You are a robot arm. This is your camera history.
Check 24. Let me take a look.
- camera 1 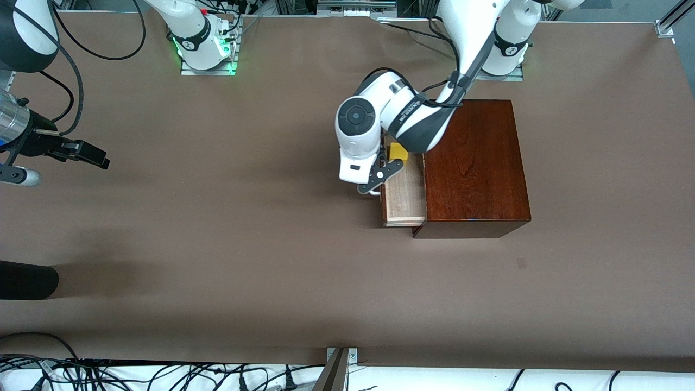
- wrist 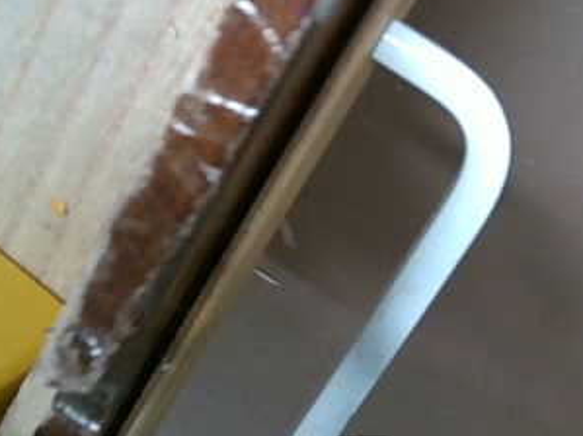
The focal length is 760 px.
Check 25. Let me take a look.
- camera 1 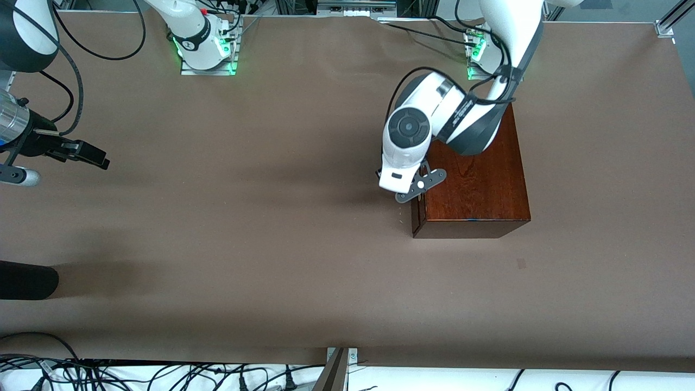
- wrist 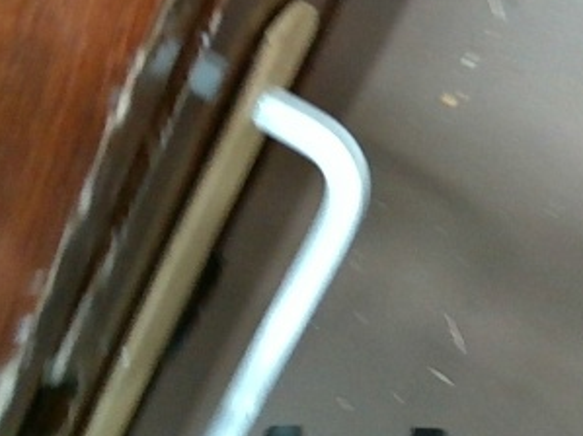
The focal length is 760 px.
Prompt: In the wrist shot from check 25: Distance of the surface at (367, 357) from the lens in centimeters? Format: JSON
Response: {"result_cm": 34.5}

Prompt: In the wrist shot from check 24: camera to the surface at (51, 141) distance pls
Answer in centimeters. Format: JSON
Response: {"result_cm": 16.7}

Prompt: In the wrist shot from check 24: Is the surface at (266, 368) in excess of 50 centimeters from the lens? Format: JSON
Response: {"result": false}

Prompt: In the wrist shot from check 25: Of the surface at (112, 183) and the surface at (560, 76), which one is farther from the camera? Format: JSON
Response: {"result": "surface at (560, 76)"}

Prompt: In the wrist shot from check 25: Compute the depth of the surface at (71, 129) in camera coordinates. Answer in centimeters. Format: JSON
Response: {"result_cm": 11.9}

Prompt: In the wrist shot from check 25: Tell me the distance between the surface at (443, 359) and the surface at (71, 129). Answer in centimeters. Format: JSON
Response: {"result_cm": 25.1}

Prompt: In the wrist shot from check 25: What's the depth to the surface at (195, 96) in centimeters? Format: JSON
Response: {"result_cm": 13.3}

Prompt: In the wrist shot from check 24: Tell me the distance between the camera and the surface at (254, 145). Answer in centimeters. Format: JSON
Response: {"result_cm": 9.8}

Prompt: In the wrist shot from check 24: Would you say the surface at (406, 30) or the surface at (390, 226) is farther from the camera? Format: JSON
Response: {"result": "surface at (390, 226)"}

